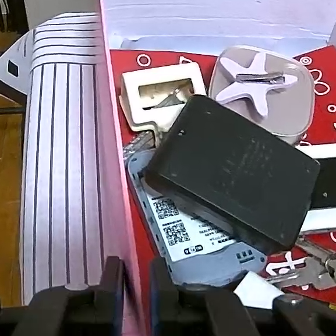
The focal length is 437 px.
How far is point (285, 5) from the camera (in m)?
0.31
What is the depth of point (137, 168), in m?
0.27
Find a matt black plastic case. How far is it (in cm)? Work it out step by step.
Location: (234, 171)
Endpoints: (166, 137), (305, 217)
Size in the image = √((305 − 166)² + (217 − 137)²) = 160 px
Real size ≈ 9.0 cm
Distance = focal length × real size / size in the image = 437 × 9.0 / 160 = 24.6 cm
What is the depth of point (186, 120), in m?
0.25
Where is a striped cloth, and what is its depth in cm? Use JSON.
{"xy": [63, 156], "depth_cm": 29.1}
